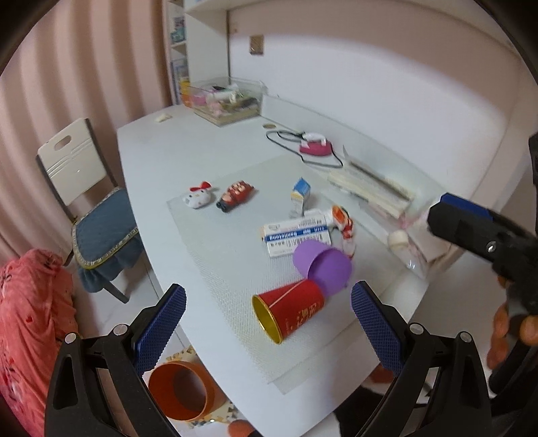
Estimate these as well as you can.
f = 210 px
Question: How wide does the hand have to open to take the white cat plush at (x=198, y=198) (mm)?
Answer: The white cat plush at (x=198, y=198): about 57 mm.

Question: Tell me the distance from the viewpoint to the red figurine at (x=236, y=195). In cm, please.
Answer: About 39.9 cm from the camera.

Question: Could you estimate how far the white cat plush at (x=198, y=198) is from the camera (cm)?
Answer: Looks like 39.8 cm.

